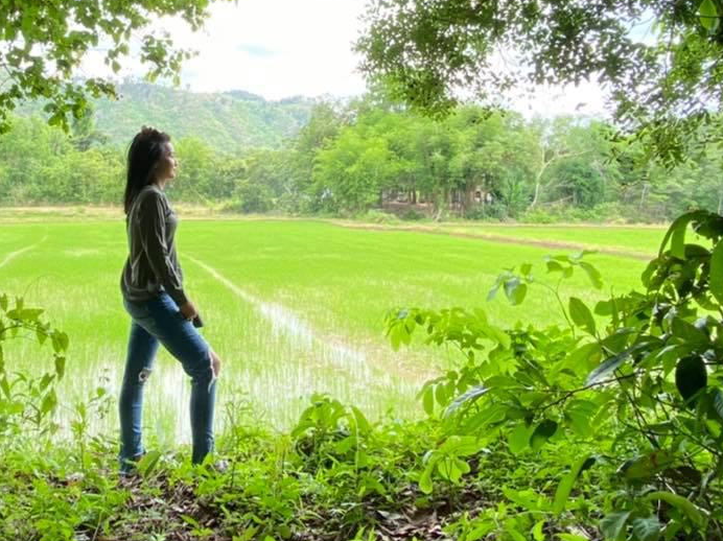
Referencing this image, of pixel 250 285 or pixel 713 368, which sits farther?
pixel 250 285

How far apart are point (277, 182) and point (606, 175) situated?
2837mm

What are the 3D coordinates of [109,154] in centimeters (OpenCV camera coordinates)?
(-216, -98, 443)

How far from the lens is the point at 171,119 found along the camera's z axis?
4.95 m

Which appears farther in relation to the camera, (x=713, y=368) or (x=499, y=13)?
(x=499, y=13)

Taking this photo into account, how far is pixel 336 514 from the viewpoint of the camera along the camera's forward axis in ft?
6.29

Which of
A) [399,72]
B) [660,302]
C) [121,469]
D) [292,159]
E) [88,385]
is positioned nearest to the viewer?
[660,302]

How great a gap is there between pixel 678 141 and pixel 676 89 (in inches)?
13.3

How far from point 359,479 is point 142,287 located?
3.23ft

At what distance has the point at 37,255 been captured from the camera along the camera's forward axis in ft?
18.1

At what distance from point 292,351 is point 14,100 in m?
2.22

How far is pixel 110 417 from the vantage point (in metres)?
2.86

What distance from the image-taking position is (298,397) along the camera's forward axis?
3147 mm

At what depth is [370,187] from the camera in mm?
5373

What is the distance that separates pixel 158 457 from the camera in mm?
2174

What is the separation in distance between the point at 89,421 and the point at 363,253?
4.39 m

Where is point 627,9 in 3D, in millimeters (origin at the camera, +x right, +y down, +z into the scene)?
(1417, -1458, 3213)

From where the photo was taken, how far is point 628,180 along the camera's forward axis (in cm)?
401

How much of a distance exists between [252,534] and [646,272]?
1.34 metres

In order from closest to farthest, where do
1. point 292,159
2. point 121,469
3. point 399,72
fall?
point 121,469
point 399,72
point 292,159

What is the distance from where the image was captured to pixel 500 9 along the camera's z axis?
328cm

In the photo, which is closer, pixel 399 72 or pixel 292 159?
pixel 399 72

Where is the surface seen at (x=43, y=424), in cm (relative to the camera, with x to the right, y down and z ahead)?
(-119, 55, 206)
